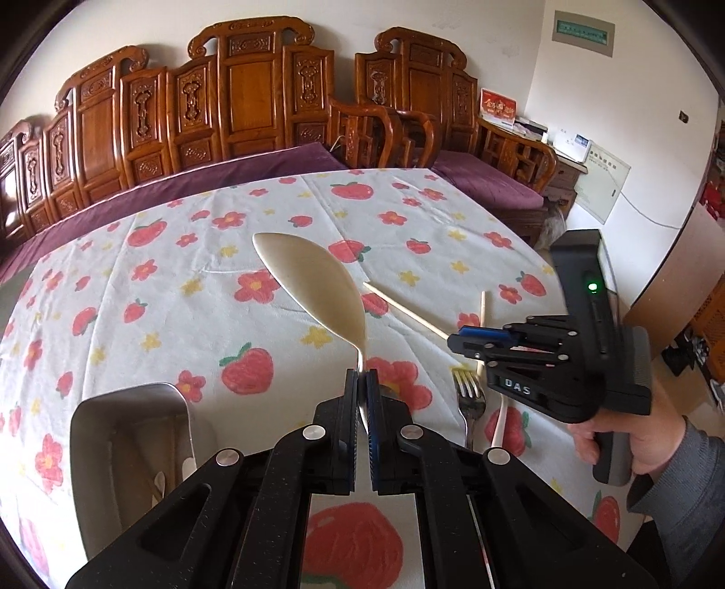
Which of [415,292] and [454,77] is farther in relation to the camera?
[454,77]

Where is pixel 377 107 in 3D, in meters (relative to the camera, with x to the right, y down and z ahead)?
(0.043, -0.546, 0.614)

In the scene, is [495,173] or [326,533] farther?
[495,173]

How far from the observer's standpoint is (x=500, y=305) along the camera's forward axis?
1.037 feet

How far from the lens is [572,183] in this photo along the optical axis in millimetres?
1171

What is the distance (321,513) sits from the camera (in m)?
0.156

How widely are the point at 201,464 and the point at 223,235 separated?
1.063ft

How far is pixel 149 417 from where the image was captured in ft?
0.552

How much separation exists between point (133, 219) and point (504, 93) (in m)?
1.937

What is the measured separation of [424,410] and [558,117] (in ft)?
6.383

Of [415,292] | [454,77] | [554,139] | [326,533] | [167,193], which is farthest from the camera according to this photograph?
[554,139]

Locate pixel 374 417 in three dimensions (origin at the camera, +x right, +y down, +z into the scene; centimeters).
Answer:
(0.4, 3.6, 8.6)

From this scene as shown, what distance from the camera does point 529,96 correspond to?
122.2cm

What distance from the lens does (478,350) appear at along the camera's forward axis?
0.700 feet

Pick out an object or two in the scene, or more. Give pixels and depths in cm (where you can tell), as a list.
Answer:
- cream spoon [313, 289]: 11.4 cm
- metal holder [132, 435]

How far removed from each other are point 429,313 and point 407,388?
96mm

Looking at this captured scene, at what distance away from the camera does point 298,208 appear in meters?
0.425

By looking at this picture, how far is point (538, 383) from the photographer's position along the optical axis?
140 mm
